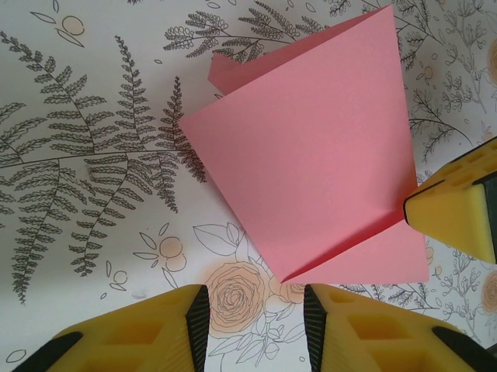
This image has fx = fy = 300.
How far left or right should I steer the arm to line up with the paper @ (304, 149)? Answer in a sentence. It comes to 2.2 cm to the right.
Relative to the claw's center line in the wrist camera, how far up or down is the paper @ (304, 149)? Tell me briefly. Looks like 2.8 cm up.
How far ahead of the fingertips, along the approach axis, is the paper @ (304, 149)? Tell me briefly. Roughly 5.9 cm.
